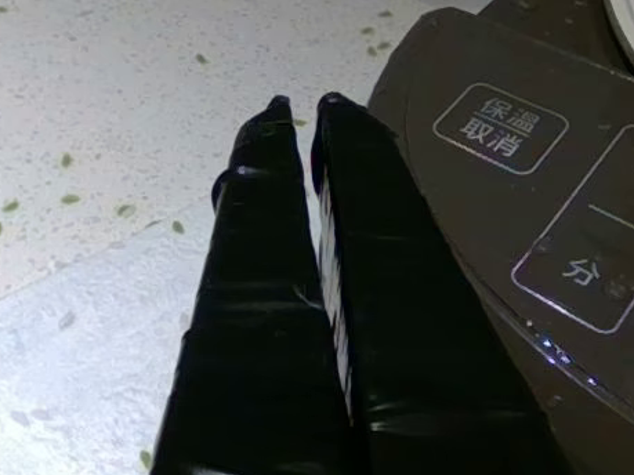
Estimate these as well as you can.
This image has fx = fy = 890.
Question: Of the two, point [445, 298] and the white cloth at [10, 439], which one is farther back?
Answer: The white cloth at [10, 439]

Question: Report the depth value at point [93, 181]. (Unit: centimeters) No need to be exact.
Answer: Approximately 43 cm

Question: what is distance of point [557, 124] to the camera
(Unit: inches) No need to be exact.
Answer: Approximately 8 in

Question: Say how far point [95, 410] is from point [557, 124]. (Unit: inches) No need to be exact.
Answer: Approximately 9 in

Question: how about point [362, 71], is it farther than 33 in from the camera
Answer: No

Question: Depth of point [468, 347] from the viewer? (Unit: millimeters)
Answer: Approximately 90 mm

